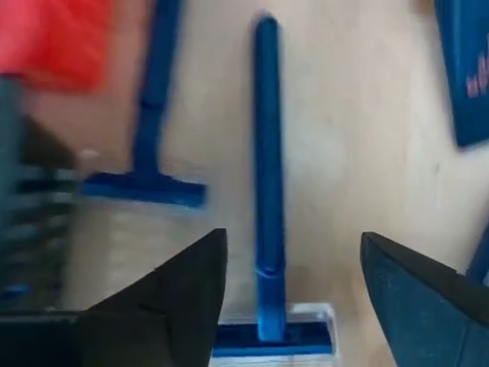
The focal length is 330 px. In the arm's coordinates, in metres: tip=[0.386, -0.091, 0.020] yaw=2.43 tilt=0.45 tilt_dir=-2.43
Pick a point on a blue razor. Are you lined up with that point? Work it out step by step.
Blue razor: pixel (266, 194)
Where the gripper would land: (293, 242)
Error right in the picture ≈ -0.009 m
Error up in the picture ≈ 0.016 m
Picture right, in the arm's axes = (cos(yaw), sin(yaw)) = (cos(2.43), sin(2.43)) = (-0.757, 0.653)
Picture up, in the arm's axes = (-sin(yaw), cos(yaw)) = (-0.653, -0.757)
Move = error right × picture right + error up × picture up = -0.009 × (-0.757, 0.653) + 0.016 × (-0.653, -0.757) = (-0.004, -0.018) m
New position = tip + move = (0.386, -0.091) + (-0.004, -0.018) = (0.382, -0.109) m
Length of the move = √((-0.004)² + (-0.018)²) = 0.018 m
Lined up (within 0.02 m)? 0.018 < 0.02, so yes
